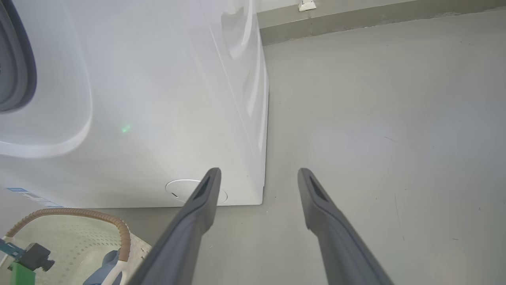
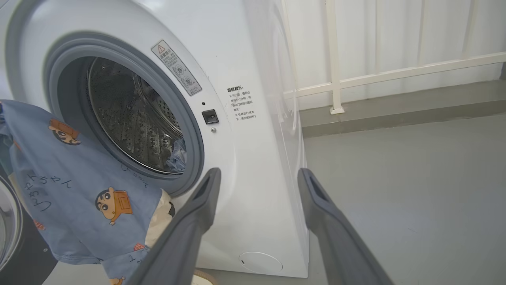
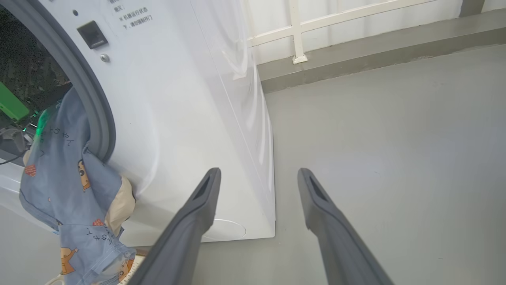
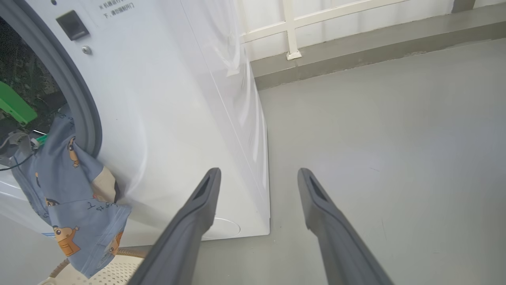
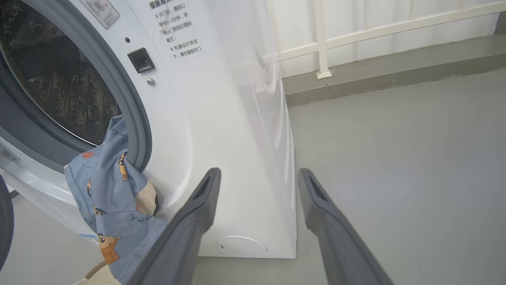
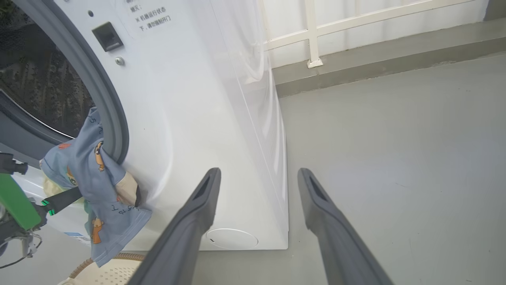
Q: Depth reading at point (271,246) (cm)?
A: 37.0 centimetres, roughly.
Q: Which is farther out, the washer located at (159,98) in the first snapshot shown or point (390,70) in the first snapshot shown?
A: Point (390,70) in the first snapshot shown is further away.
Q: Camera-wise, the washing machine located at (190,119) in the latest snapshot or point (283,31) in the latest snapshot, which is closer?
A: Going with the washing machine located at (190,119) in the latest snapshot.
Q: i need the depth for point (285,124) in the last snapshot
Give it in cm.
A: 73.4 centimetres from the camera.
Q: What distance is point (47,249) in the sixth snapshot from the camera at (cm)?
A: Depth: 58.7 centimetres.
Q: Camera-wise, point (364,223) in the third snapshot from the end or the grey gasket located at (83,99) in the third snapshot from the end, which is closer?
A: The grey gasket located at (83,99) in the third snapshot from the end, I think.
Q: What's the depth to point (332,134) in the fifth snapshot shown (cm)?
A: Somewhere near 68.2 centimetres.
